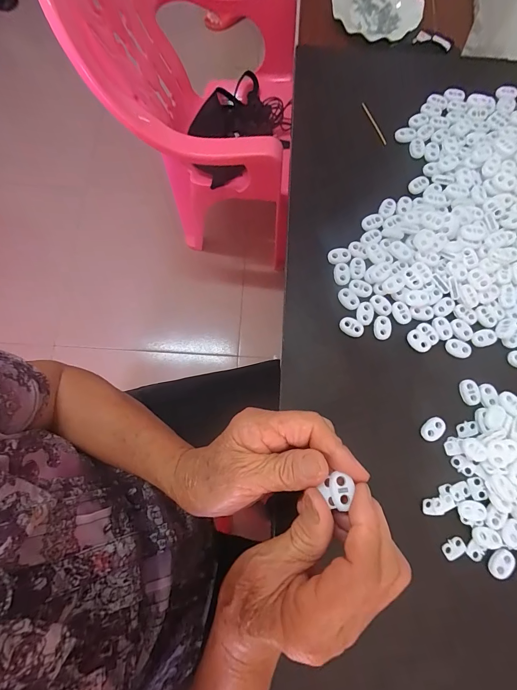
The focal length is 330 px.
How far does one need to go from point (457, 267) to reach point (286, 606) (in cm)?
30.6

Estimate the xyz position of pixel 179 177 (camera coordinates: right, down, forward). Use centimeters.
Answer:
(-24.2, -51.3, 99.9)

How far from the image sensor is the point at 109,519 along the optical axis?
26.9 centimetres

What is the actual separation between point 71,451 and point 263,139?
2.188 ft

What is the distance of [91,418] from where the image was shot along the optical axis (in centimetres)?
28.7

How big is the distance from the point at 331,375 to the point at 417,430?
8.8 centimetres

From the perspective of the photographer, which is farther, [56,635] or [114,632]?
[114,632]

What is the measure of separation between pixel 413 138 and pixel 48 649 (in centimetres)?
51.5

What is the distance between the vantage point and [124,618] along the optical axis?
0.799ft

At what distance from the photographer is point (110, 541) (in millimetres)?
263

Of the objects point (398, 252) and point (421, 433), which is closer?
point (421, 433)

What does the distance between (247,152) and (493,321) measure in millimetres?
568

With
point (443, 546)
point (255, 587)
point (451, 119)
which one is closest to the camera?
point (255, 587)

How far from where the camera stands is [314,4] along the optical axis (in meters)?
0.705

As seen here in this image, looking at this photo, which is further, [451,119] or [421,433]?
[451,119]

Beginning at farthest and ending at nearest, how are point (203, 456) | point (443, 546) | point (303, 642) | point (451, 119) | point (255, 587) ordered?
point (451, 119) → point (443, 546) → point (203, 456) → point (255, 587) → point (303, 642)

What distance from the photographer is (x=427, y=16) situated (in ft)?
2.224

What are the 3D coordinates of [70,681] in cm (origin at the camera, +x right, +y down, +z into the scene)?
(-11.3, 20.2, 19.6)

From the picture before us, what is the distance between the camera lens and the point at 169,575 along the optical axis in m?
0.290

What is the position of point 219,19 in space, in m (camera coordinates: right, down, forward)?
(-0.185, -1.526, 1.532)

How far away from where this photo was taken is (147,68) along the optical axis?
792mm

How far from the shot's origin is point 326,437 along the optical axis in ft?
0.664

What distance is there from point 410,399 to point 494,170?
0.249m
